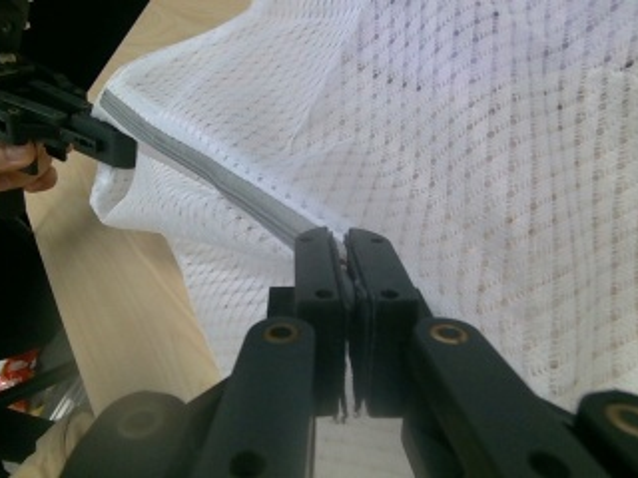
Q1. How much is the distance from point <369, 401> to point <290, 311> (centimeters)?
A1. 2.2 cm

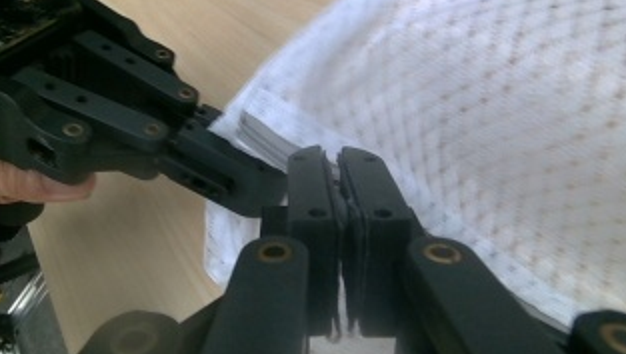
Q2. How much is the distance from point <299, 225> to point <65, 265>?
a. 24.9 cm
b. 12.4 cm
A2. a.

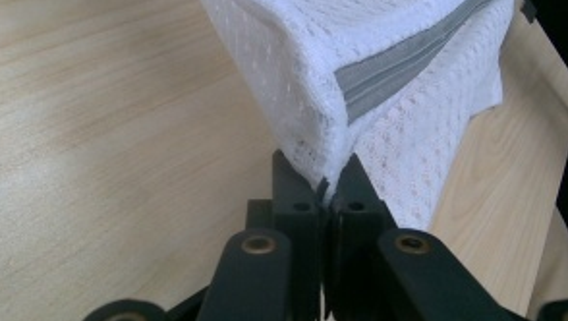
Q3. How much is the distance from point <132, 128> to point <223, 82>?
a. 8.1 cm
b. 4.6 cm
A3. b.

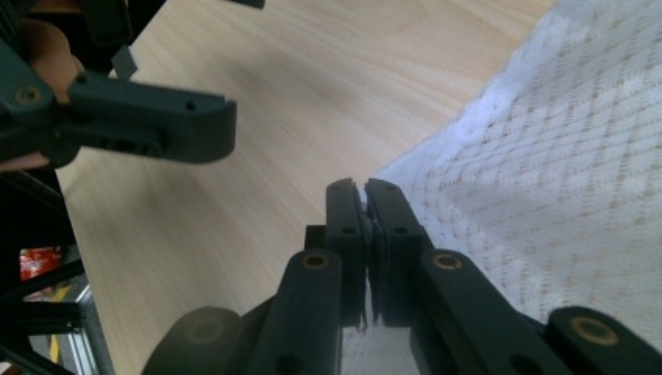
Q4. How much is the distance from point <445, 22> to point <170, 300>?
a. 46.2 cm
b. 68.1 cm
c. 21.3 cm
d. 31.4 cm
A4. c.

